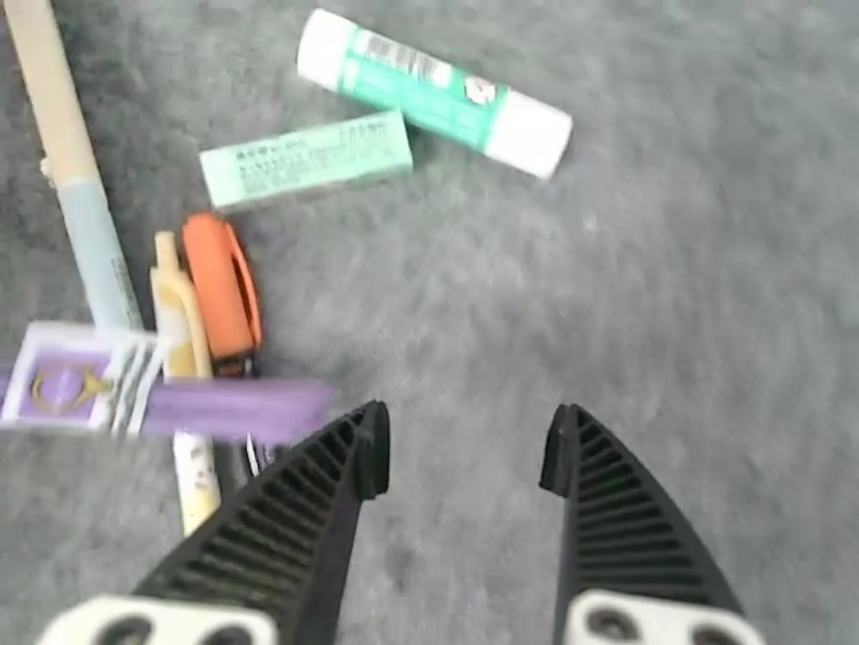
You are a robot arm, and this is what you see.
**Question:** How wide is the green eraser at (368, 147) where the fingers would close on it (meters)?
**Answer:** Around 0.017 m across.

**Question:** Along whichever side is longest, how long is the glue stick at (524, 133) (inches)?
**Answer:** Roughly 3.3 in.

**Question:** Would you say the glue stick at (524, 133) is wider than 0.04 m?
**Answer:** no

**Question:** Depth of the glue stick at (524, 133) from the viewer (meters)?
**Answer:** It's about 0.179 m away.

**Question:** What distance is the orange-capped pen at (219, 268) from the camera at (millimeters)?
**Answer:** 180 mm.

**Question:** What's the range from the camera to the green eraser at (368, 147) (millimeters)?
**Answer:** 177 mm, roughly.

